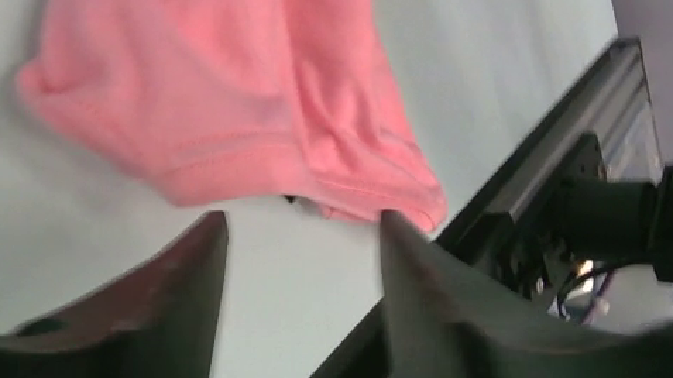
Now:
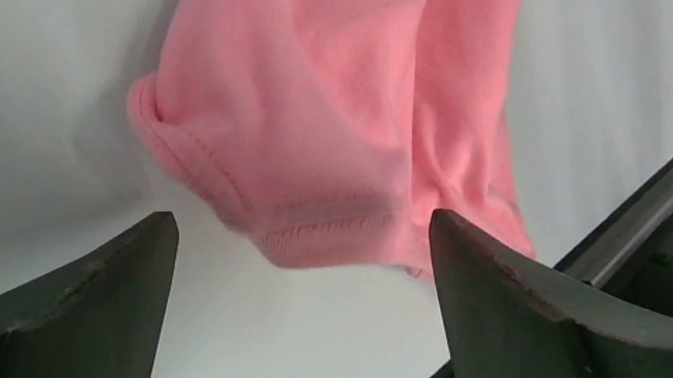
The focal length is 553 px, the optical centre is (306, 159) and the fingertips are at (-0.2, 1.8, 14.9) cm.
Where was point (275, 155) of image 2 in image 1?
[156, 106]
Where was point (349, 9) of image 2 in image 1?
out of view
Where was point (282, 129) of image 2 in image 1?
[160, 83]
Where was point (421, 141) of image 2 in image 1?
[307, 94]
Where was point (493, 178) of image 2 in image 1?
[382, 120]
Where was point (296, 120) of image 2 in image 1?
[172, 75]
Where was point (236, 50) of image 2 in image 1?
[106, 22]
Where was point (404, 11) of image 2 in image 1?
out of view
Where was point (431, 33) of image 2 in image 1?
out of view
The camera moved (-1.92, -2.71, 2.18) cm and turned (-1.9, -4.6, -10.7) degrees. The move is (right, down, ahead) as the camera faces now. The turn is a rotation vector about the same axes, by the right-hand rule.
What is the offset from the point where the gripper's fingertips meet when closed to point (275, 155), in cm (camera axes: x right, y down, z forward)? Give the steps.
Match in image 1: (156, 106)
Lens distortion: small
Without the rotation = (156, 106) rotated by (1.9, 4.6, 10.7) degrees = (216, 66)
Parallax in y = 66 − 155 = -89 px
Pixels from centre = 66 − 159 = -93 px
Depth = (focal length × move down − pixels from centre × move ahead) ÷ parallax = (553 × (-2.71) − (-93) × 2.18) ÷ (-89) = (-1498.63 − (-202.74)) ÷ (-89) = -1295.89 ÷ (-89) = 14.6 cm
Right of the camera = (x − centre x) × depth ÷ focal length = (275 − 306) × 14.6 ÷ 553 = -0.8 cm
Down from the camera = (y − centre y) × depth ÷ focal length = (155 − 159) × 14.6 ÷ 553 = -0.1 cm
Offset = (right, down, depth) − fingertips = (-0.8, -0.1, 14.6) − (-0.2, 1.8, 14.9) = (-0.6, -1.9, -0.3) cm
Would closing now pinch that exact spot? maybe
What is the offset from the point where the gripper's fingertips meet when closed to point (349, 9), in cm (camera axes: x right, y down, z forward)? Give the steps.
Match in image 1: out of view, so can't triangulate
Estimated depth ≈ 16.2 cm
Right of the camera = (x − centre x) × depth ÷ focal length = (349 − 306) × 16.2 ÷ 553 = 1.3 cm
Down from the camera = (y − centre y) × depth ÷ focal length = (9 − 159) × 16.2 ÷ 553 = -4.4 cm
Offset = (right, down, depth) − fingertips = (1.3, -4.4, 16.2) − (-0.2, 1.8, 14.9) = (1.5, -6.2, 1.3) cm
Would closing now pinch that exact spot? no
